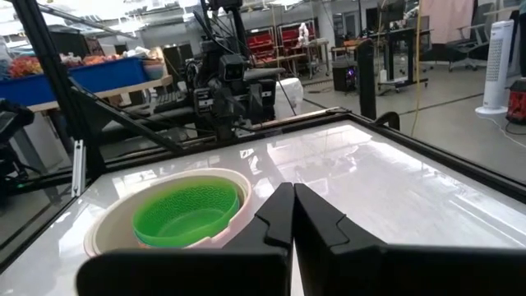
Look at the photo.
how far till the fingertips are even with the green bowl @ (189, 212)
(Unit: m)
About 0.21 m.
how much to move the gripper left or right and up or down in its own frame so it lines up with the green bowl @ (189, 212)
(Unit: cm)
11 cm to the left, 15 cm down.
